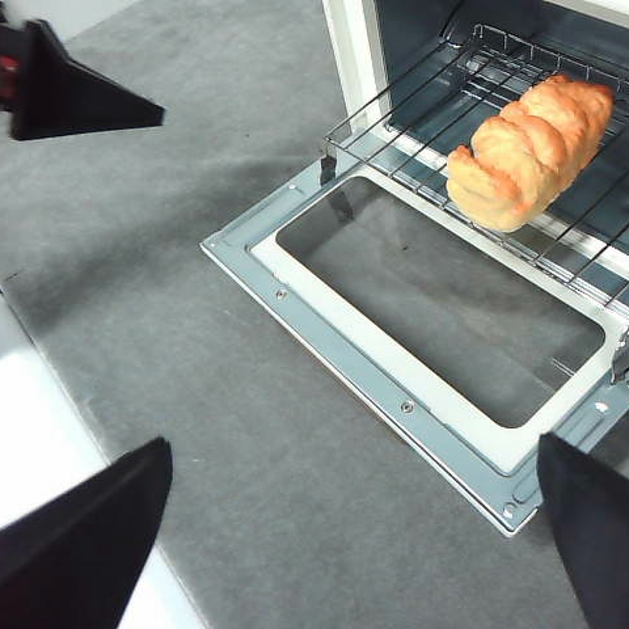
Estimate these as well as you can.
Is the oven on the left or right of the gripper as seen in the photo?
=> right
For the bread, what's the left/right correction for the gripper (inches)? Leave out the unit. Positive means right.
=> +3.7
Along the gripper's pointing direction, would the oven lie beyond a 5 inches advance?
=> yes
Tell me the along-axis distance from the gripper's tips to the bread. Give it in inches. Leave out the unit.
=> 8.8
